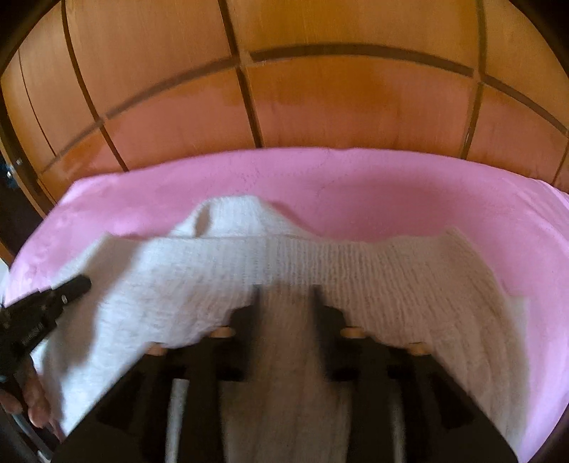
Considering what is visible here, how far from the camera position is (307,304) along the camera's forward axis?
0.12m

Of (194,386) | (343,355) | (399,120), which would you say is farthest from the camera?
(399,120)

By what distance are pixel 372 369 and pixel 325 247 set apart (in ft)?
0.33

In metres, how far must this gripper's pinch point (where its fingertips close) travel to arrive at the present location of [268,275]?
0.02

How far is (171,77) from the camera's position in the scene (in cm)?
27.6

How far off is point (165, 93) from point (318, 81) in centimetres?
28.4

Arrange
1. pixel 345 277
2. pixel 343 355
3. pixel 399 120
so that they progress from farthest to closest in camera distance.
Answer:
1. pixel 399 120
2. pixel 345 277
3. pixel 343 355

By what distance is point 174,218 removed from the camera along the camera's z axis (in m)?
0.26

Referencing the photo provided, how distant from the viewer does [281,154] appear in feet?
1.05

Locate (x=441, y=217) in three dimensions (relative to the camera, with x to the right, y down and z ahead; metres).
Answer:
(0.178, -0.024, 0.198)

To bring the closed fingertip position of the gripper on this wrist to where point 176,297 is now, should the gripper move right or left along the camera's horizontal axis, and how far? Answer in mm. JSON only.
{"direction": "left", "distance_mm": 75}

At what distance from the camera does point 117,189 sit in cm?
36.3

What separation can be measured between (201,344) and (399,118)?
1.275 feet

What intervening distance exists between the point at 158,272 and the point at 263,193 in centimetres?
15.6

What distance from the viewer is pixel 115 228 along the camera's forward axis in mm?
275

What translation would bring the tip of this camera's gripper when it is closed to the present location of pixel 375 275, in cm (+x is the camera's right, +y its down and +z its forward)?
(5.9, -1.3, 0.3)

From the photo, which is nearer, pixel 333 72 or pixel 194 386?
pixel 194 386

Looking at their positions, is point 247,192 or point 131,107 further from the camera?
point 131,107

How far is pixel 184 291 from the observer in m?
0.14

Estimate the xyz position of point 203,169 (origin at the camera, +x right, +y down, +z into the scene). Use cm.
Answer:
(-13.2, -11.5, 33.1)

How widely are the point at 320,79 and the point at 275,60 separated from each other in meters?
0.08

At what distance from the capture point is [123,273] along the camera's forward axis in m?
0.16

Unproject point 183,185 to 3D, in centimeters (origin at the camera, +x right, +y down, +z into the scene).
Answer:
(-15.7, -8.4, 31.0)

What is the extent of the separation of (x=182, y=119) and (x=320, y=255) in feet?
1.28

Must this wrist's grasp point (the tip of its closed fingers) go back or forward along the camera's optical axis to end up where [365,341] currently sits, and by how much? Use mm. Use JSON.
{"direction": "back", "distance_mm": 56}

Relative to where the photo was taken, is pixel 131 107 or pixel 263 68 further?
pixel 131 107

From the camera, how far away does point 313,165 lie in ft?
0.94
